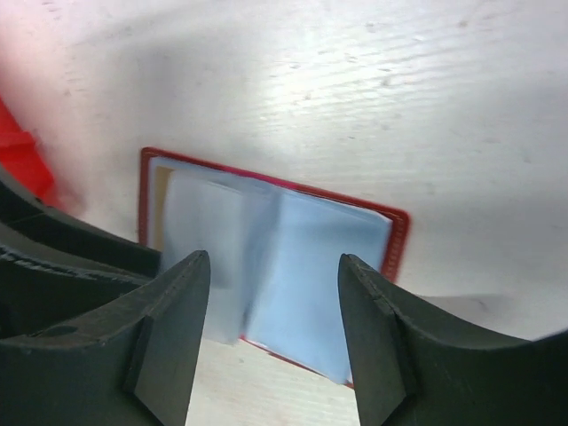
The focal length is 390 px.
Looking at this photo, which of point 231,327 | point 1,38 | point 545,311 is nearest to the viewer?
point 545,311

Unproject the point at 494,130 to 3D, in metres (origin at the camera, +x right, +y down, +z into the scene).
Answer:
(0.087, -0.034, 0.158)

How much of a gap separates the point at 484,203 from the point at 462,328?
107 mm

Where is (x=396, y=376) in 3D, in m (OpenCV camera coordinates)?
(0.022, 0.032, 0.076)

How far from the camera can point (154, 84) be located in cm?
21.9

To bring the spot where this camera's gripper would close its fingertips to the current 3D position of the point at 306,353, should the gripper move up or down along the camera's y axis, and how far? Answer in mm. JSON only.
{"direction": "down", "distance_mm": 62}

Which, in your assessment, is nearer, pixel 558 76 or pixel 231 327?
pixel 558 76

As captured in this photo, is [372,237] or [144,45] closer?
[372,237]

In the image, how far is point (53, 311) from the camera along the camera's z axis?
157 mm

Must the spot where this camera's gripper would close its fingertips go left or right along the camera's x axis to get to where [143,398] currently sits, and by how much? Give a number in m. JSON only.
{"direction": "left", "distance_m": 0.023}

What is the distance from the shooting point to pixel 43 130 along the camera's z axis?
0.267 metres

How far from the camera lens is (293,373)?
23.1 cm

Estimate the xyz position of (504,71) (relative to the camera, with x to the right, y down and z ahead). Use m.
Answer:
(0.087, -0.056, 0.151)

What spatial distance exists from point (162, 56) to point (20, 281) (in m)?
0.136

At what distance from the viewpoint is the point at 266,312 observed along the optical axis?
0.222m

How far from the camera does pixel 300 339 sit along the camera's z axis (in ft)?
0.711

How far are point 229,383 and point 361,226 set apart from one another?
5.73 inches

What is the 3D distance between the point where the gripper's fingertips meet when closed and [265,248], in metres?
0.064

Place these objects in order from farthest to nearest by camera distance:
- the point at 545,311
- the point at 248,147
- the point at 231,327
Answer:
the point at 231,327, the point at 248,147, the point at 545,311

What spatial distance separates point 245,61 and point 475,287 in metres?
0.155

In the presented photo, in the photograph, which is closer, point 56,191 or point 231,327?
point 231,327

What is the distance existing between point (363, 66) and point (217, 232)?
0.376 ft

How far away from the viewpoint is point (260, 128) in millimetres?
200

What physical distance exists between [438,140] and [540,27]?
5.3cm

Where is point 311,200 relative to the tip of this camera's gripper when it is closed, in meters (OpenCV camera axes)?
(0.018, -0.025, 0.049)

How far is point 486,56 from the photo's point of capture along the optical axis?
0.152 meters

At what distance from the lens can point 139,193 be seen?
0.803 ft
